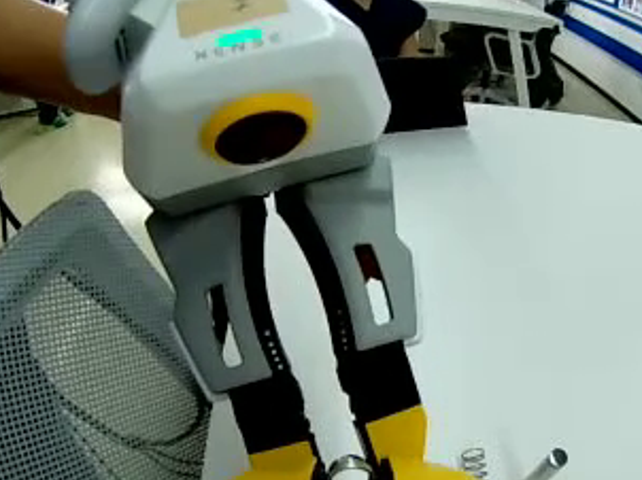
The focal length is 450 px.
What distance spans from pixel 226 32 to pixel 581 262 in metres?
0.439

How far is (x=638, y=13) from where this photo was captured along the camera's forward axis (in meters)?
2.486

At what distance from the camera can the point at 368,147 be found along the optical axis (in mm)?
136

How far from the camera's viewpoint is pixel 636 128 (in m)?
0.720

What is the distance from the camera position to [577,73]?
143.37 inches

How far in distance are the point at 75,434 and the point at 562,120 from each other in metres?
0.838

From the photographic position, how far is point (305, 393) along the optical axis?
0.307 m

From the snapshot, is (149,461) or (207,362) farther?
(149,461)

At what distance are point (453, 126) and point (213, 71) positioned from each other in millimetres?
638

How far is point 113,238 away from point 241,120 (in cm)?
21.2

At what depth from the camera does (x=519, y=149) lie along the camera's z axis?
0.610m

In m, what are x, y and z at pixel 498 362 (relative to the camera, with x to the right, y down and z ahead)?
(0.137, 0.095, 0.321)

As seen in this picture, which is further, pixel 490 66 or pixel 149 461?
pixel 490 66

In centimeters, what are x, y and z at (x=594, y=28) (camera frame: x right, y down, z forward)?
(243.7, -195.8, 319.9)

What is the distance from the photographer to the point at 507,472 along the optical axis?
0.815ft

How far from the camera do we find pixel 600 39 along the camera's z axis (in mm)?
3118

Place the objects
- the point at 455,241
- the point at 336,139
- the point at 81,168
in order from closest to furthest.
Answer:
the point at 336,139 → the point at 455,241 → the point at 81,168

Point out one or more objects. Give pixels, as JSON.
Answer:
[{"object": "spare spring", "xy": [475, 464]}]
